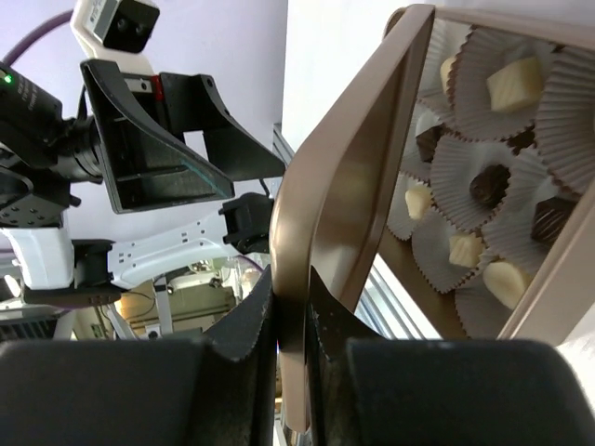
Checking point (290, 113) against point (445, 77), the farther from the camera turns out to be point (290, 113).
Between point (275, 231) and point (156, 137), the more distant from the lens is point (156, 137).
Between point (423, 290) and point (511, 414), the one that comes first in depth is point (511, 414).
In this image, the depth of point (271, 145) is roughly 84.0 cm.
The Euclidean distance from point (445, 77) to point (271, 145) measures 60.3 cm.
